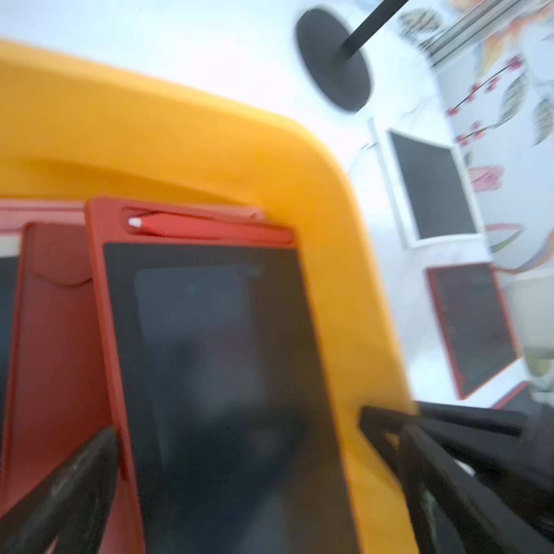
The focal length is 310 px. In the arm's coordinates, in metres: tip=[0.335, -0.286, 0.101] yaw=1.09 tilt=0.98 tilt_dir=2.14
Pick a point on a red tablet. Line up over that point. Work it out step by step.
Red tablet: pixel (233, 476)
Spot straight below the gripper: (205, 432)
Offset right in the image ≈ 0.015 m
Offset up in the image ≈ -0.017 m
Image right, in the arm's axes = (cos(yaw), sin(yaw)) = (cos(1.09), sin(1.09)) = (0.462, 0.887)
Image up, in the arm's axes = (-sin(yaw), cos(yaw)) = (-0.887, 0.462)
Move = offset right × image right + offset up × image up = 0.015 × (0.462, 0.887) + (-0.017) × (-0.887, 0.462) = (0.022, 0.005) m
New position = tip + move = (0.335, -0.286) + (0.022, 0.005) = (0.357, -0.281) m
Distance to move = √(0.022² + 0.005²) = 0.023 m
Lined up before moving (within 0.02 m)? 0.023 ≥ 0.02, so no
